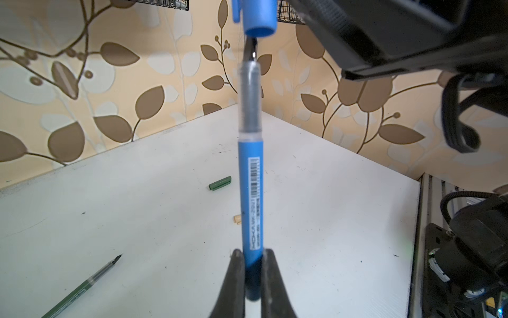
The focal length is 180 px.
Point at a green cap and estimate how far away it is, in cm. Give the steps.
Position in the image: (220, 183)
Edge pixels: (209, 188), (231, 179)
Size in pixels = sqrt((231 - 209)**2 + (188 - 179)**2) = 24 px
Real size ~ 5.6 cm
Distance = focal length * real size / size in pixels = 180 * 5.6 / 24 = 42.0 cm
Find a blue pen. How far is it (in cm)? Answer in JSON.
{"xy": [250, 192], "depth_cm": 7.7}
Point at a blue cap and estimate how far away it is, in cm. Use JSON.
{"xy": [257, 16], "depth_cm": 6.4}
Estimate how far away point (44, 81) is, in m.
0.380
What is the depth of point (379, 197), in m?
0.443
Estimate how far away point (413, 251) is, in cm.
34.5
